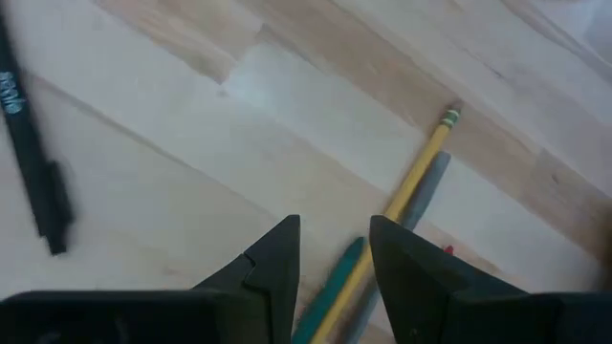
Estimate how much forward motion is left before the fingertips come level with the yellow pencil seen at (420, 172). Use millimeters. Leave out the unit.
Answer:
77
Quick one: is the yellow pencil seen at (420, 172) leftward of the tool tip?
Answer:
no
